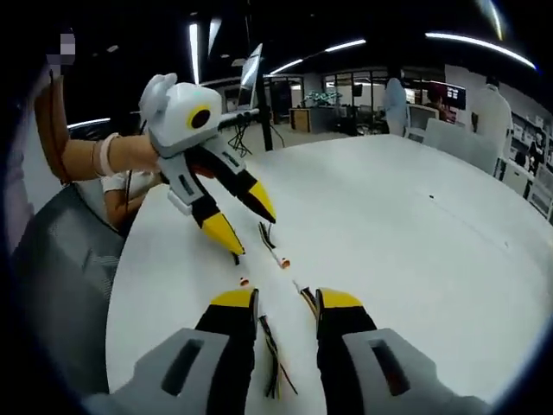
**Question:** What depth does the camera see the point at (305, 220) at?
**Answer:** 27.7 cm

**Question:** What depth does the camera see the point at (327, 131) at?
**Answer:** 460.5 cm

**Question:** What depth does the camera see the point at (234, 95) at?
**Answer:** 489.9 cm

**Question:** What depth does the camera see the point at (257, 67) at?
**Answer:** 45.6 cm

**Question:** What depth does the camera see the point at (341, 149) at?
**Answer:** 60.0 cm

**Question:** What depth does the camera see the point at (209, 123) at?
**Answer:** 16.4 cm

